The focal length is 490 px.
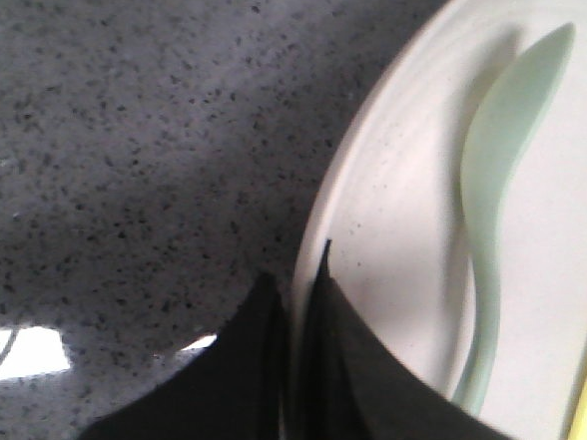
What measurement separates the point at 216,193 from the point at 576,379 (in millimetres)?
167

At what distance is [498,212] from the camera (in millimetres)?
169

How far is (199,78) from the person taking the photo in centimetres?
16.3

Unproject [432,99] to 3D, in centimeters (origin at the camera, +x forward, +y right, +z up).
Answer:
(14.9, 4.3, 3.7)

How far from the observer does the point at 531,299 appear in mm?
189

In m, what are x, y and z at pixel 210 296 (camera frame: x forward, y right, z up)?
(0.168, -0.028, -0.026)

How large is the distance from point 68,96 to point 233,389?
12.1 cm

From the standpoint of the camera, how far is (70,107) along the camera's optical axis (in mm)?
154

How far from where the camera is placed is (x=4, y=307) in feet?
0.50

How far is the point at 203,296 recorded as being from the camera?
168 mm

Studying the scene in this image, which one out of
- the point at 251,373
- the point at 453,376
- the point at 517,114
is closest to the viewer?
the point at 251,373

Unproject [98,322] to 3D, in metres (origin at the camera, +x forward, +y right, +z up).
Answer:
(0.160, -0.062, -0.033)

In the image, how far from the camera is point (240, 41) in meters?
0.17

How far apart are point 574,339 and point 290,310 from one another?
0.480 feet

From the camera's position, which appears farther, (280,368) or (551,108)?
(551,108)

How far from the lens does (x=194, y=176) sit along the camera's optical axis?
0.17 metres

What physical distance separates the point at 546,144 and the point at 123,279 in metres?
0.15

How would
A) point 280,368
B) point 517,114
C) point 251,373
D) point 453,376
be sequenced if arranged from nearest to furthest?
point 251,373
point 280,368
point 517,114
point 453,376

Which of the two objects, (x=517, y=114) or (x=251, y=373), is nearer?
(x=251, y=373)

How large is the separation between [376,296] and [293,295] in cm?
4.6

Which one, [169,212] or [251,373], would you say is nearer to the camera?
[251,373]

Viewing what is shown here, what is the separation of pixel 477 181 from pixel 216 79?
9.4 cm

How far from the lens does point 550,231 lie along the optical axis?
0.613ft
